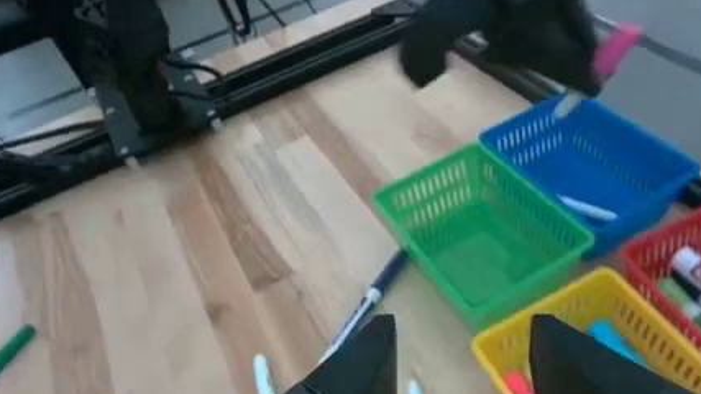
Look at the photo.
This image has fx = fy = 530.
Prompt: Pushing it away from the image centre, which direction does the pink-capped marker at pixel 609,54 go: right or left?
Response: Right

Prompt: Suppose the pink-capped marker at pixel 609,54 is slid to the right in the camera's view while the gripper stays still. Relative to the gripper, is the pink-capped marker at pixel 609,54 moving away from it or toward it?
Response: Away from it

